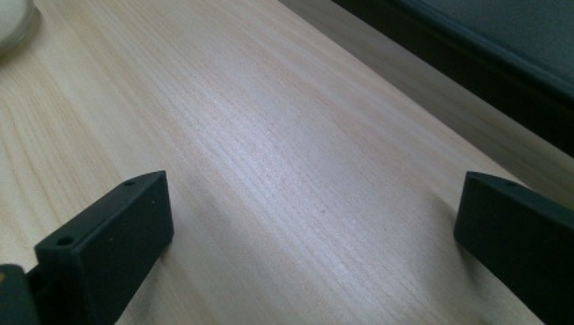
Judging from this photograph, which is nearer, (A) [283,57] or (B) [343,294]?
(B) [343,294]

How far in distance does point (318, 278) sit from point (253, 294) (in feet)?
0.09

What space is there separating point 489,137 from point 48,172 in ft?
0.73

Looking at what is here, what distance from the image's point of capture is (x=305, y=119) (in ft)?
0.51

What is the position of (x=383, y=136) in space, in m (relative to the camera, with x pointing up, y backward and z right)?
(0.013, -0.151, 0.050)

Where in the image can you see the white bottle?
(14, 26)

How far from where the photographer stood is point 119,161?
0.469ft

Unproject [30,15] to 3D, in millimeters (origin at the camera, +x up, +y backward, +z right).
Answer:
(95, -190, -166)

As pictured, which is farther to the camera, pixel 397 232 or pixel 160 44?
pixel 160 44

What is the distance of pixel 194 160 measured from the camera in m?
0.14

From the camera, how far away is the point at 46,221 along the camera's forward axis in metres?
0.13

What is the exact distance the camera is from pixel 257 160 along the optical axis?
0.14m

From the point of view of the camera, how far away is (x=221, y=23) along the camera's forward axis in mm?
191

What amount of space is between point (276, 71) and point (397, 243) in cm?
11.2

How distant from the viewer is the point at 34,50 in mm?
176

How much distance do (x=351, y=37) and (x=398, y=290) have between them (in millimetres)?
149

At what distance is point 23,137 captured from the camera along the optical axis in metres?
0.15

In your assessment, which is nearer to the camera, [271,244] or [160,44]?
[271,244]
